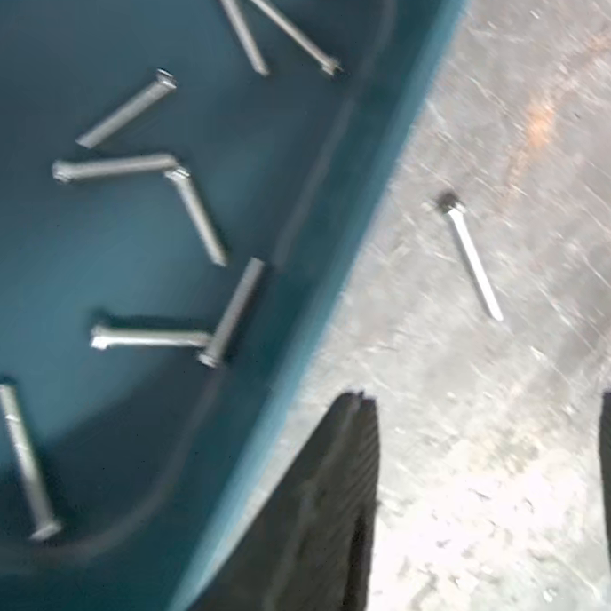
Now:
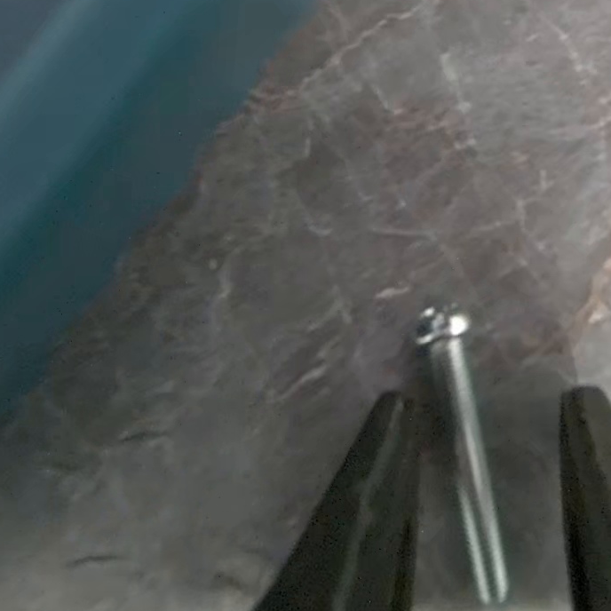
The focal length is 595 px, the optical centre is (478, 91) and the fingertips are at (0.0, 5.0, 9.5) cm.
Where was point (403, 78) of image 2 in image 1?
[415, 114]
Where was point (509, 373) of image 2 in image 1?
[483, 227]
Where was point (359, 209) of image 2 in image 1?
[406, 173]
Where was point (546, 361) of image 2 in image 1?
[497, 218]
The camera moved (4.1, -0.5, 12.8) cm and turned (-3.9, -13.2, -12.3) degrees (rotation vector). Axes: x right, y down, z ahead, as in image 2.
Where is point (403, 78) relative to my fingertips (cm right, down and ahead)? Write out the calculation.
Same point in image 1: (415, 114)
Lens distortion: small
Corrected for the turn = (415, 114) rotated by (3.9, 13.2, 12.3) degrees = (553, 74)
Disparity in x = 553 - 403 = 150 px
Pixels from centre = 553 - 478 = 75 px
Depth = (focal length × move right - pixels from centre × move ahead) / disparity = (595 × 4.1 - 75 × 12.8) / 150 = (2439.5 - 960) / 150 = 1479.5 / 150 = 9.9 cm
Right of the camera = (x - centre x) × depth / focal length = (403 - 478) × 9.9 / 595 = -1.2 cm
Down from the camera = (y - centre y) × depth / focal length = (78 - 91) × 9.9 / 595 = -0.2 cm
Offset = (right, down, depth) - fingertips = (-1.2, -0.2, 9.9) - (0.0, 5.0, 9.5) = (-1.2, -5.2, 0.4) cm
Would closing now pinch that exact spot? no
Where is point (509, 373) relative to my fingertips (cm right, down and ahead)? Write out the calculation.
Same point in image 1: (483, 227)
Lens distortion: small
Corrected for the turn = (483, 227) rotated by (3.9, 13.2, 12.3) degrees = (595, 201)
Disparity in y = 201 - 373 = -172 px
Pixels from centre = 201 - 91 = 110 px
Depth = (focal length × move down - pixels from centre × move ahead) / disparity = (595 × (-0.5) - 110 × 12.8) / (-172) = (-297.5 - 1408) / (-172) = -1705.5 / (-172) = 9.9 cm
Right of the camera ≈ 0.5 cm
Down from the camera ≈ 4.4 cm
Offset = (right, down, depth) - fingertips = (0.5, 4.4, 9.9) - (0.0, 5.0, 9.5) = (0.5, -0.6, 0.4) cm
Would closing now pinch that exact spot? maybe
